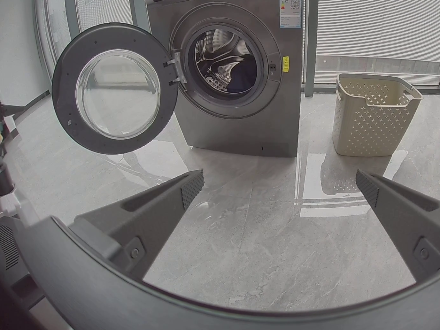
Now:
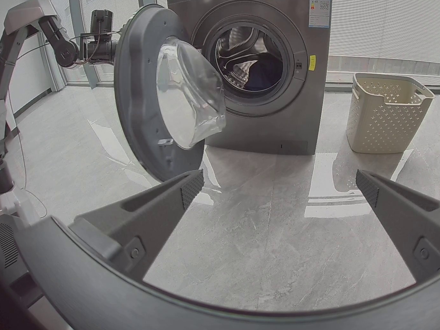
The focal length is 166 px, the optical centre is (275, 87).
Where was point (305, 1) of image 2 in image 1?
[275, 1]
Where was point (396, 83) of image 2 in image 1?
[383, 83]
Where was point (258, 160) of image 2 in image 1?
[240, 162]
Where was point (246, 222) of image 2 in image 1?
[223, 222]
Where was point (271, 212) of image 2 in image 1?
[248, 214]
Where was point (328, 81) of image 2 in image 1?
[320, 81]
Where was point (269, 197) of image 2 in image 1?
[247, 199]
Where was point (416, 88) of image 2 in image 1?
[404, 89]
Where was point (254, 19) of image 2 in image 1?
[226, 21]
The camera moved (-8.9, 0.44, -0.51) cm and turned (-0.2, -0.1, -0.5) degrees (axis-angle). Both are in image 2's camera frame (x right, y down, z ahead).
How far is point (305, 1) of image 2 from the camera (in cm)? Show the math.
Same point in image 1: (275, 1)
Lens distortion: too large to triangulate
Depth by eye ~ 47.2 cm
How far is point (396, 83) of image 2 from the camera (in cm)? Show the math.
Same point in image 1: (383, 83)
Lens distortion: too large to triangulate
Depth by eye ~ 80.7 cm
